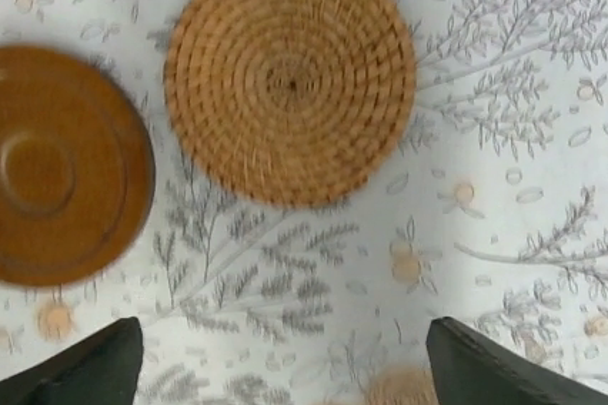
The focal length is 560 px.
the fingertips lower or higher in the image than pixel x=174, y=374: higher
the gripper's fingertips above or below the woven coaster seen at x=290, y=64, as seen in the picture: below
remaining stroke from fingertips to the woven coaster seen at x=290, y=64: 5.2 inches
